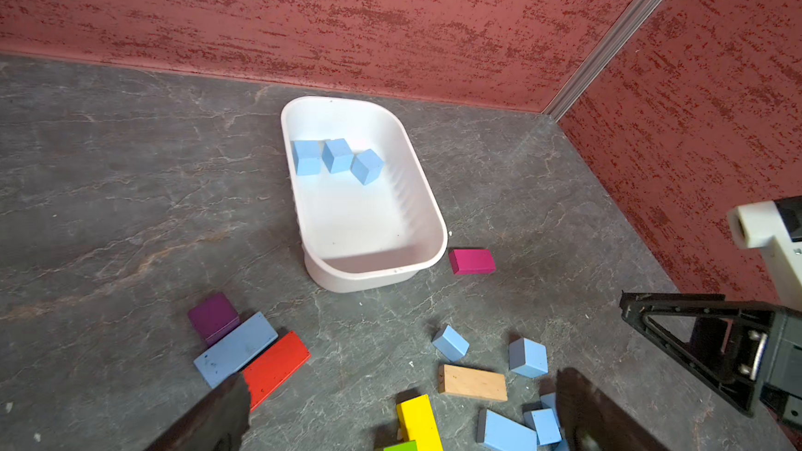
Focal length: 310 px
Measuring how far the blue-grey block at pixel <503, 435> is from the purple cube at pixel <213, 316>, with the tape's end hooked on the blue-grey block at pixel <503, 435>, which way does the tape run across the photo: right or left? -> left
Which side of the purple cube at pixel <213, 316> is the blue-grey block at pixel <503, 435> not on, right or left? -> left
